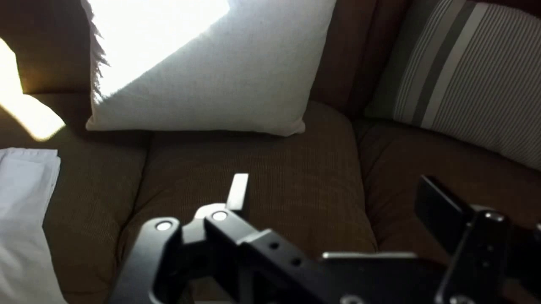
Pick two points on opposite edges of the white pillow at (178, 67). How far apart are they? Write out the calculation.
Real size ~ 38.9 cm
Edge pixels: (91, 67), (317, 67)
Apparent size = 317 - 91 = 226 px
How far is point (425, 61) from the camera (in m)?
0.71
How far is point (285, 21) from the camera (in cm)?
47.0
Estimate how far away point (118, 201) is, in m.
0.66
